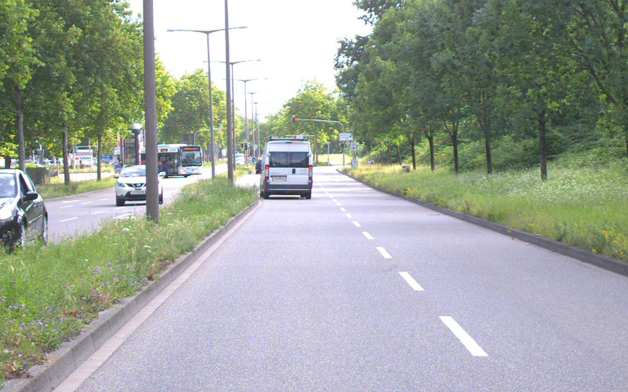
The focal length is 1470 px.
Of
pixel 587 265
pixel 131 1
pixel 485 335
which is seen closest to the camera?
pixel 485 335

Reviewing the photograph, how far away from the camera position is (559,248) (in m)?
26.4

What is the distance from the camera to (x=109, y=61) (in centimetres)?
7882

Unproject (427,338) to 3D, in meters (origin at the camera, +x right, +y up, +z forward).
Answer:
(0.98, -1.23, 12.82)

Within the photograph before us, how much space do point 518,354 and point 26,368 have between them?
14.8 feet

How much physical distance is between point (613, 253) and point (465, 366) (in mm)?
11633

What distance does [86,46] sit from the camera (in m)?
76.6

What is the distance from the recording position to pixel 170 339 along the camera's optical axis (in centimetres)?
1290

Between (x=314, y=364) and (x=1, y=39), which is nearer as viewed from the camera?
(x=314, y=364)

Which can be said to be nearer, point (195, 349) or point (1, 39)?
point (195, 349)

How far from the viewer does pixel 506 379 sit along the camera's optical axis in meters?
10.5

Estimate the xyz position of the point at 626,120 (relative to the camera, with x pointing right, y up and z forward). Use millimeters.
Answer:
(7873, 1895, 37044)

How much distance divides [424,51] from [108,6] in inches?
732

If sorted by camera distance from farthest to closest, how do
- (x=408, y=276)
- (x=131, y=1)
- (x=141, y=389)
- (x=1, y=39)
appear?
(x=131, y=1)
(x=1, y=39)
(x=408, y=276)
(x=141, y=389)

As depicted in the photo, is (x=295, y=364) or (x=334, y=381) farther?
(x=295, y=364)

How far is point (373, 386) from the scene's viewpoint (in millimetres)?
10164

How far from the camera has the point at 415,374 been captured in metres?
10.7

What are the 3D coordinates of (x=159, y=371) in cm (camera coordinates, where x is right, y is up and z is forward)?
(-114, -129, 1087)

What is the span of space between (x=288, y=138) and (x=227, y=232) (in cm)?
3529

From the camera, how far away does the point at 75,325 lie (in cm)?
1143

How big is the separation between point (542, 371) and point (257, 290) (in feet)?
22.9

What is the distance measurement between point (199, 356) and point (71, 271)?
3004mm

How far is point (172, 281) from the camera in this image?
660 inches
